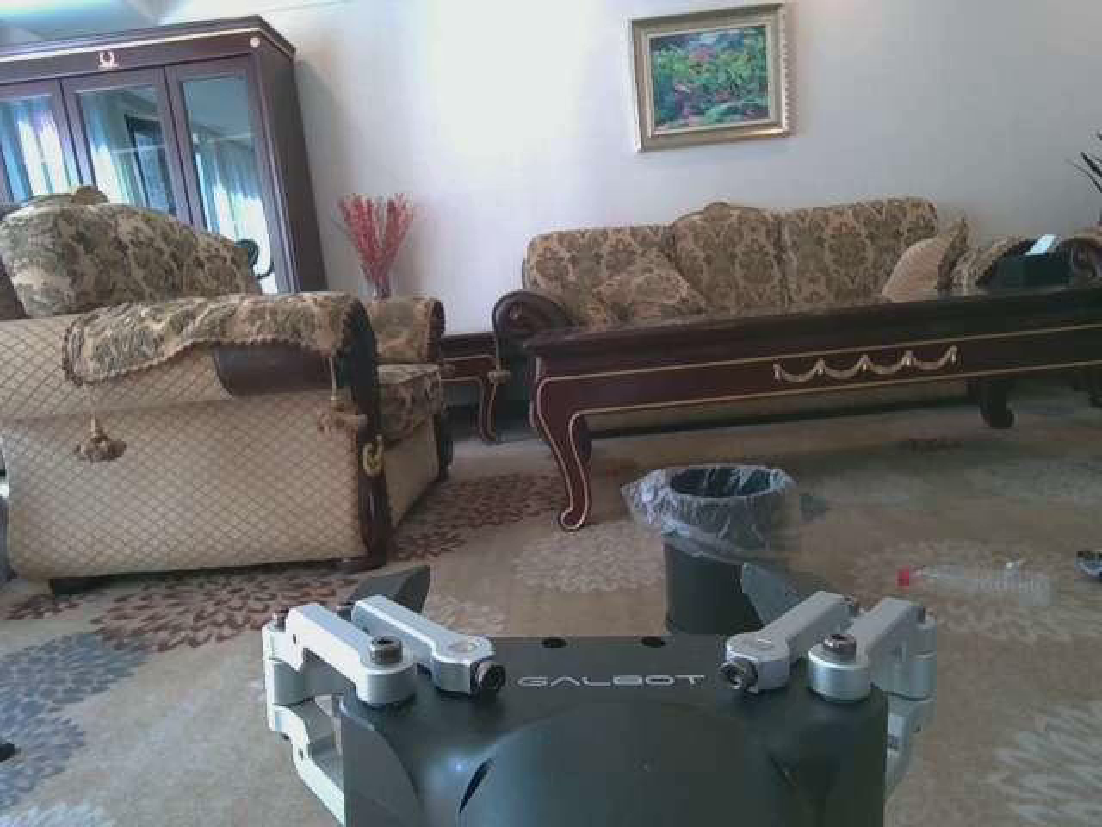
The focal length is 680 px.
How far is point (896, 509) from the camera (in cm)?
170.9
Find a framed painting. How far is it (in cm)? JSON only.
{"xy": [710, 74], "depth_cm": 352.2}
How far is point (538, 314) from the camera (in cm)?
287.1
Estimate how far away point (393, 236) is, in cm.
363.4
